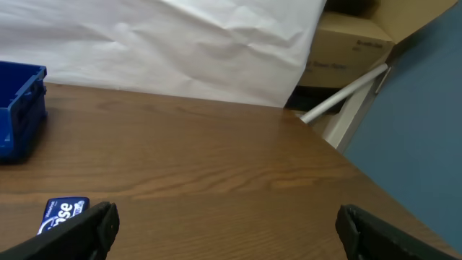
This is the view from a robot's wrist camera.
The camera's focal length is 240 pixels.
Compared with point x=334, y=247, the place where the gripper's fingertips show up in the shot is higher.
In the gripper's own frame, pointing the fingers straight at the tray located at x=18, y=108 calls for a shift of 267 millimetres to the left and 39 millimetres down.
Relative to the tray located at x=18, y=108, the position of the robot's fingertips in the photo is lower.
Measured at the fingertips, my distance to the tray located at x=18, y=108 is 332 millimetres.
